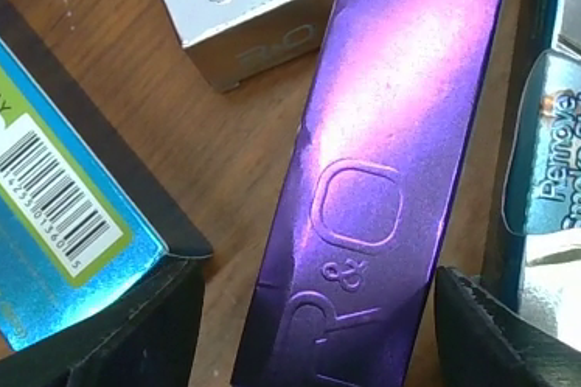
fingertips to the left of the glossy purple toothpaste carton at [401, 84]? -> yep
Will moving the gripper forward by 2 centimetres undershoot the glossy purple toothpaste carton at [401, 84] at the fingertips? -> yep
